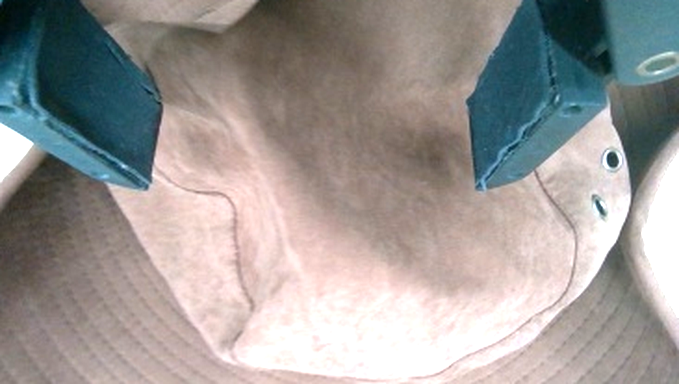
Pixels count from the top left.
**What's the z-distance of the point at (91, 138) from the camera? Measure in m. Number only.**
0.076

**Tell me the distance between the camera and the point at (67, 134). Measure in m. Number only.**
0.072

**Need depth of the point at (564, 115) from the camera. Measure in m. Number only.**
0.064

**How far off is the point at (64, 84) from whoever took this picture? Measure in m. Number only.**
0.070

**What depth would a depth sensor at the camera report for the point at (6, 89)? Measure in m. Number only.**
0.062

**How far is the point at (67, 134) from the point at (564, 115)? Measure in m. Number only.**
0.085

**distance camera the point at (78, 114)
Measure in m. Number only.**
0.073

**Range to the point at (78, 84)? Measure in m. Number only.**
0.074

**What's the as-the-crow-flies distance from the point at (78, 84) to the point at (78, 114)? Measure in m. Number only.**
0.005

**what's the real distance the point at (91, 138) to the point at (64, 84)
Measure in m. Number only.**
0.010

